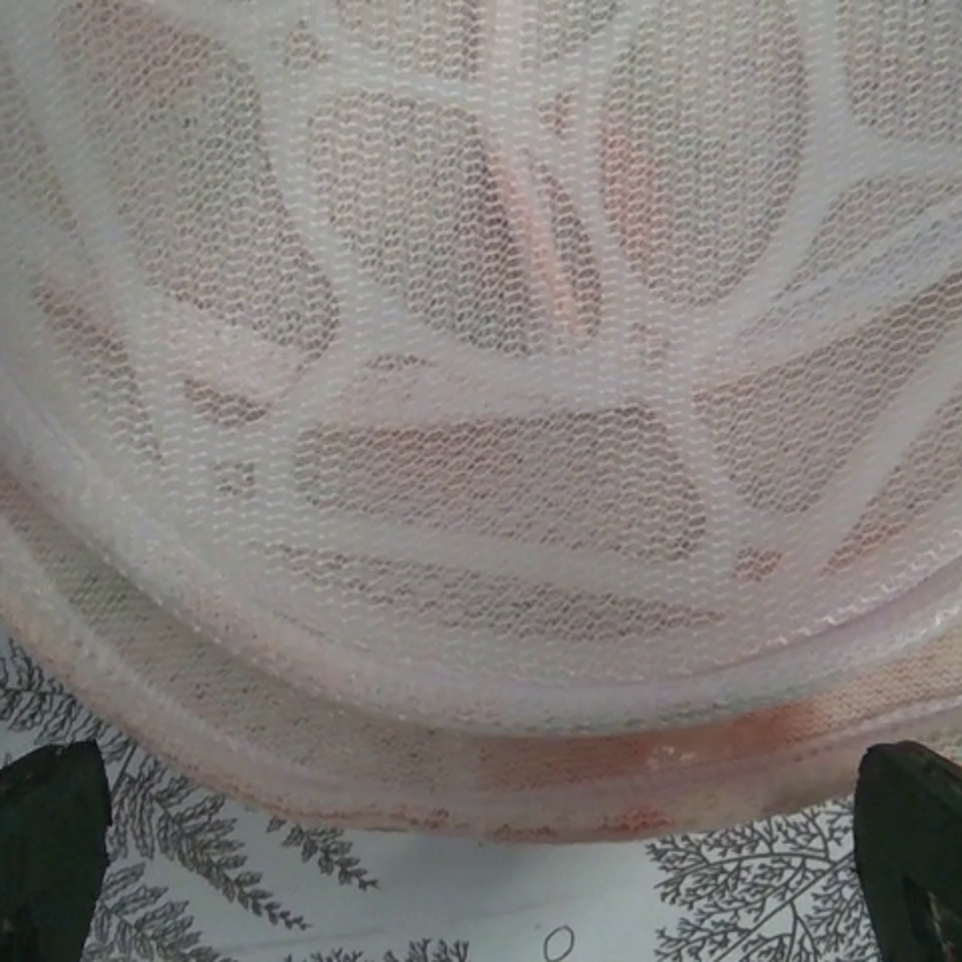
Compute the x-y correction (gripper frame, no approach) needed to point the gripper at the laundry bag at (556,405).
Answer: right 1.0 cm, up 3.3 cm
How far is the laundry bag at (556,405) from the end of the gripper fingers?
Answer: 4.7 cm
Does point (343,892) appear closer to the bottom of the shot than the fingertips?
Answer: yes
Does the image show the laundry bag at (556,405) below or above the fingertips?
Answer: above
